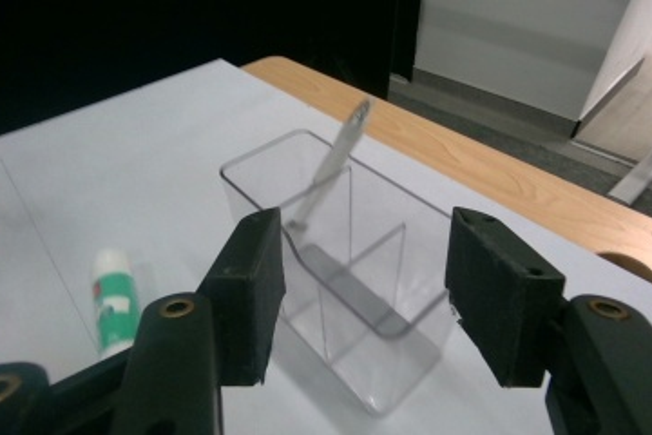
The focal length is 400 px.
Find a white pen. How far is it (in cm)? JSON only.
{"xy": [352, 131], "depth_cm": 20.2}
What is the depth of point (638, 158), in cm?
141.1
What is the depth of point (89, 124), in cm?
45.3
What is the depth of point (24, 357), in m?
0.246
